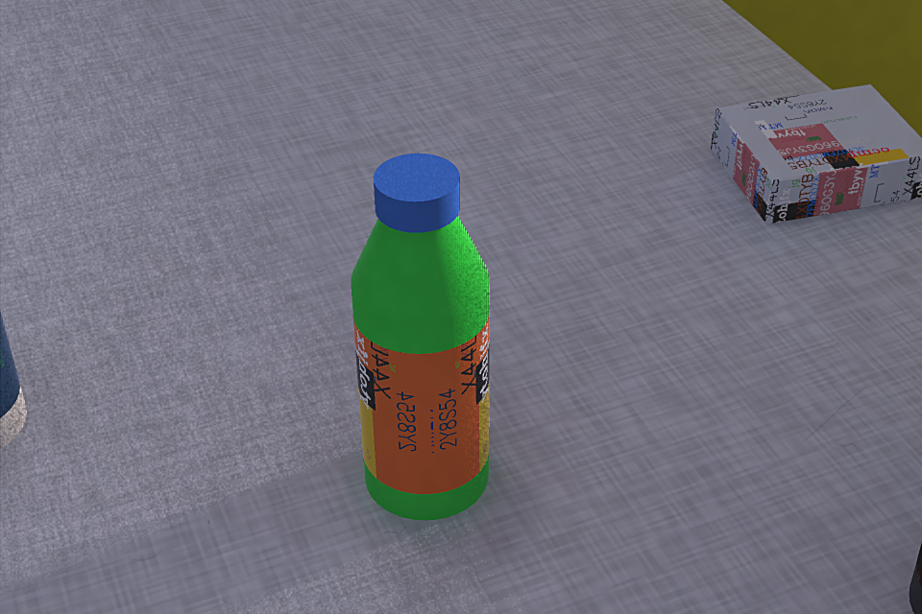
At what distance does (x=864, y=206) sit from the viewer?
73.8cm

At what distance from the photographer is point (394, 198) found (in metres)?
0.494

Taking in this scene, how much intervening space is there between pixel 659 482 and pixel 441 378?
116mm

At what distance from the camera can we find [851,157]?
2.385ft

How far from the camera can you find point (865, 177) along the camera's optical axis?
2.382 feet

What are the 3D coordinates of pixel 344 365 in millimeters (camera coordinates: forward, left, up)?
(649, 52, -26)

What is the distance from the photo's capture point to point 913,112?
3.777 ft

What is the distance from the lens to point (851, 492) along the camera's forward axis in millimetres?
586

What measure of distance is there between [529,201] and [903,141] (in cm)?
19.2

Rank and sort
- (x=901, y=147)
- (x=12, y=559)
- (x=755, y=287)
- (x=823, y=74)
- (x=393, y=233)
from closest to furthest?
(x=393, y=233) → (x=12, y=559) → (x=755, y=287) → (x=901, y=147) → (x=823, y=74)

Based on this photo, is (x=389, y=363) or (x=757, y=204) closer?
(x=389, y=363)

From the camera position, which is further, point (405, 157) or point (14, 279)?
point (14, 279)

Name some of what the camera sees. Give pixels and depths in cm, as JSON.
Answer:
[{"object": "bottle", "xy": [422, 344], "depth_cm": 51.8}]

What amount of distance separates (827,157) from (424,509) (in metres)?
0.295

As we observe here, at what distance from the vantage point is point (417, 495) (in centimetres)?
56.7

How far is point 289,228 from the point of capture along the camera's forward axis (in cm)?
73.0

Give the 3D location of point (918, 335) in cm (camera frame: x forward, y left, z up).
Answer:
(66.1, -20.8, -1.3)

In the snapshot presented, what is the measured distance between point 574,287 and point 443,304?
18.9cm
